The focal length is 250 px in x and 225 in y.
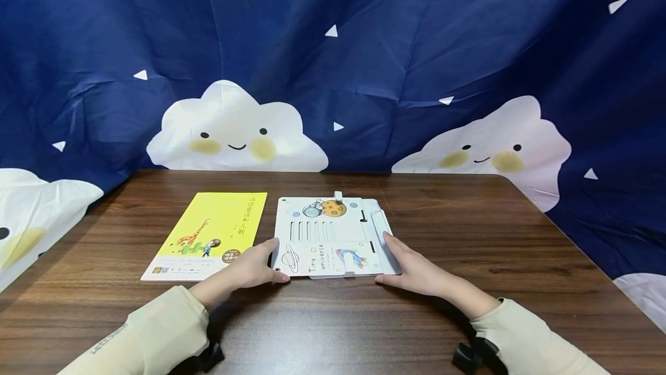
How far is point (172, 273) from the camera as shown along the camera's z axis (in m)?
0.426

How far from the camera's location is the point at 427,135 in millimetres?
552

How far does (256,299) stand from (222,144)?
43.9 cm

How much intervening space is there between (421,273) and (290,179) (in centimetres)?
41.0

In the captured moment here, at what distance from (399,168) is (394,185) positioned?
0.069 meters

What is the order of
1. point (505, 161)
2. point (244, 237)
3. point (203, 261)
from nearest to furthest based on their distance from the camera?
point (203, 261) → point (244, 237) → point (505, 161)

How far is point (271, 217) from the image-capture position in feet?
1.780

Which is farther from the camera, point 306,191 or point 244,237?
point 306,191

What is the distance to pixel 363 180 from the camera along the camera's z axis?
0.664m

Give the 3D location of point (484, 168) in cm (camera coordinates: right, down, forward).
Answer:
(42.5, -5.6, 67.2)

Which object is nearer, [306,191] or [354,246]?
[354,246]

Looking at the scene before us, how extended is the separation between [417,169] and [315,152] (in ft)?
0.951

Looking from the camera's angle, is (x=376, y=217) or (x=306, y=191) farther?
(x=306, y=191)

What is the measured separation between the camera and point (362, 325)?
36.6 centimetres

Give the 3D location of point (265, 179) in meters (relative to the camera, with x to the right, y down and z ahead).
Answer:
(-0.161, -0.022, 0.657)

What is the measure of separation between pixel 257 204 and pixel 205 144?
23.4 centimetres

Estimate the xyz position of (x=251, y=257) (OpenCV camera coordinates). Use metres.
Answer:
(-0.111, 0.115, 0.368)

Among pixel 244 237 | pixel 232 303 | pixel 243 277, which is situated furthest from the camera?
pixel 244 237

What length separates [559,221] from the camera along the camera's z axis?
52.6cm

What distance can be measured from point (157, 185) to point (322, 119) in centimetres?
46.5

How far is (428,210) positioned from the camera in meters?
0.566

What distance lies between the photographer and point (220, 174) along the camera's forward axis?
68.3cm

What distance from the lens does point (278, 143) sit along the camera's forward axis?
62.5cm
